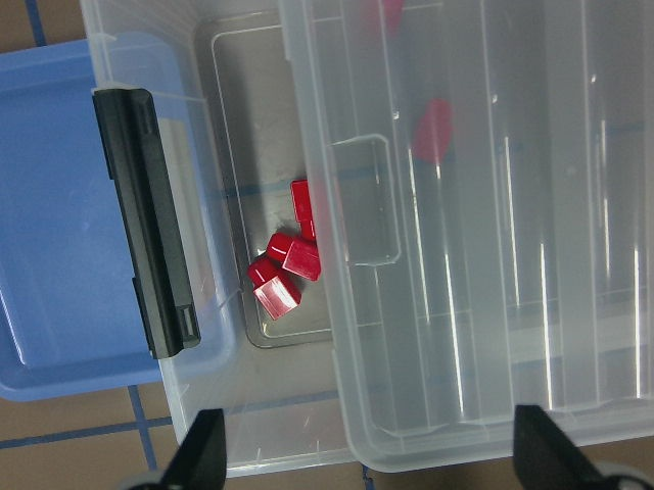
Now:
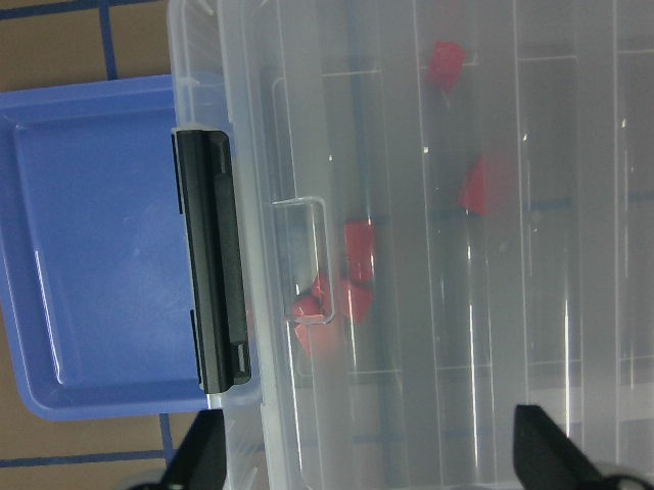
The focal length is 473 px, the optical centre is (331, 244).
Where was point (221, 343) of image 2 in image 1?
[164, 308]
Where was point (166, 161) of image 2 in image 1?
hidden
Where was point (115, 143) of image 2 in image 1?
[52, 114]
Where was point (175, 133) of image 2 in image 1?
[94, 93]
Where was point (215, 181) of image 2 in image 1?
[141, 142]
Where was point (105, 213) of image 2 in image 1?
[50, 189]
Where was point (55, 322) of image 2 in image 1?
[12, 303]
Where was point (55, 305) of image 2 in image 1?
[10, 287]
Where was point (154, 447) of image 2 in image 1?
[127, 419]
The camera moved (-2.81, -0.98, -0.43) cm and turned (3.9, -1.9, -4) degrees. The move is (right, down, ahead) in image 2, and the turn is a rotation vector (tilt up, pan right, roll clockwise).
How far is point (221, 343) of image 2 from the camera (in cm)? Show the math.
Same point in image 1: (164, 308)
Lens distortion: small
Without the rotation = (164, 308) rotated by (-3.9, 1.9, 4) degrees = (175, 329)
Shift in x = 175 - 221 = -46 px
Pixels from centre = 175 - 331 = -156 px
Depth = (focal length * move right - pixels from centre * move ahead) / shift = (473 * (-2.81) - (-156) * (-0.43)) / (-46) = (-1329.13 - 67.08) / (-46) = -1396.21 / (-46) = 30.4 cm
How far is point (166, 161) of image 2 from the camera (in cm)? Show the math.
Same point in image 1: hidden, so can't triangulate
Depth ~ 46.6 cm
